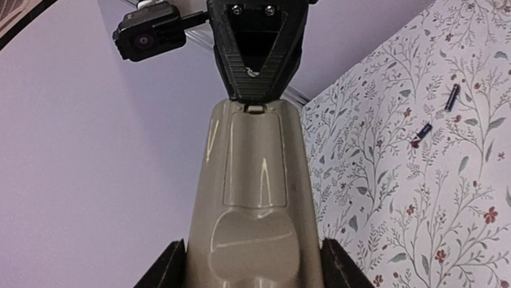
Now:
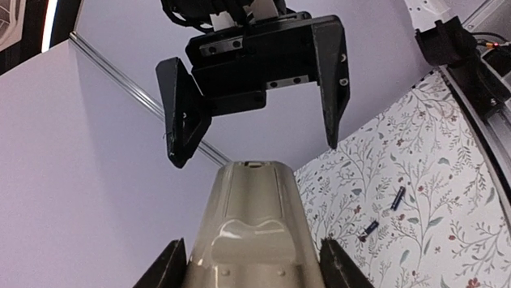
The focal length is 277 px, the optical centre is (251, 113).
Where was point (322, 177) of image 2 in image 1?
[367, 81]
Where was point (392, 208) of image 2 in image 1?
[446, 108]
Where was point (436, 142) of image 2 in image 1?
[490, 35]
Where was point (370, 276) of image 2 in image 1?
[425, 187]
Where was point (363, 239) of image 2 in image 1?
[415, 145]
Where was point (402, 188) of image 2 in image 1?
[457, 86]
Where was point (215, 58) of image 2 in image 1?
moved
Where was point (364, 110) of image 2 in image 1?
[406, 8]
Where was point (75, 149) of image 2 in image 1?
[106, 84]
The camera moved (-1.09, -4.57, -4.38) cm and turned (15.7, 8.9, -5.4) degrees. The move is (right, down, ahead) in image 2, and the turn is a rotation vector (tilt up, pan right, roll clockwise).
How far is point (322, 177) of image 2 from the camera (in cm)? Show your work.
Match in image 1: (367, 81)
Lens distortion: too large to triangulate
Depth by eye ≈ 68.6 cm
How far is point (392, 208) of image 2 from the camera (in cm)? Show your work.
Match in image 1: (446, 108)
Lens distortion: too large to triangulate
Depth by eye ≈ 40.7 cm
